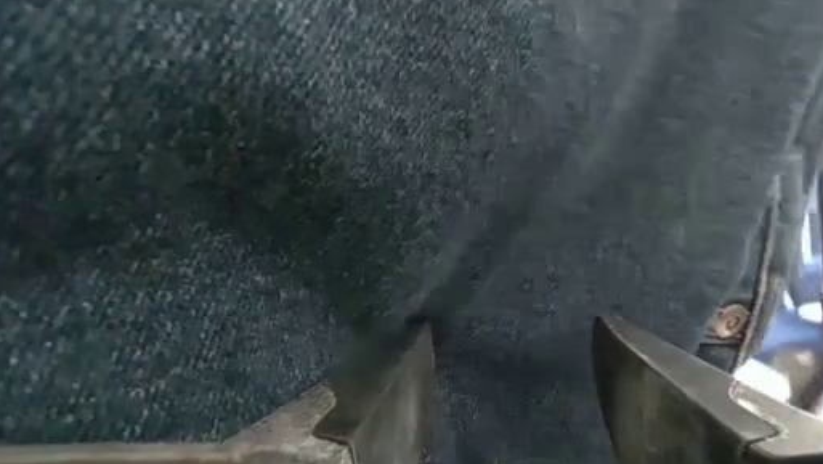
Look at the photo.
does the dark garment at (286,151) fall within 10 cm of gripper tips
yes
